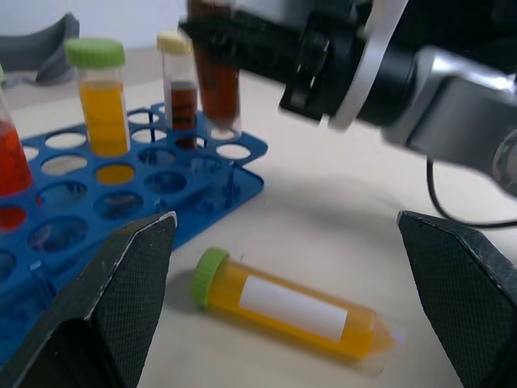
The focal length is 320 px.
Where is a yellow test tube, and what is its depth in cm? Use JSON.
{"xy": [347, 331], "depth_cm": 16.5}
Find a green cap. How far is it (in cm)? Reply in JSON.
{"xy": [86, 52], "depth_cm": 19.3}
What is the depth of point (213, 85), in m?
0.222
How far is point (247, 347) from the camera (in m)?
0.173
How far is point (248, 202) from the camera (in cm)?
28.1
